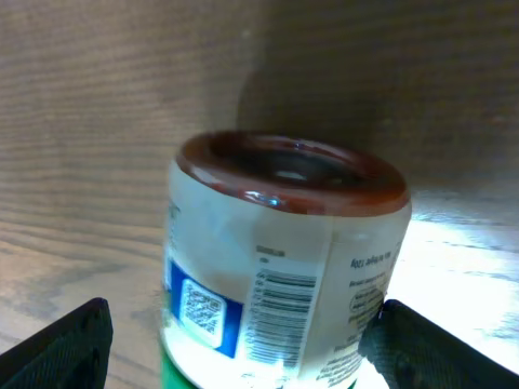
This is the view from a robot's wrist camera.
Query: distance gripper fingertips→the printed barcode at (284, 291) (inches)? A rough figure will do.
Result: 1
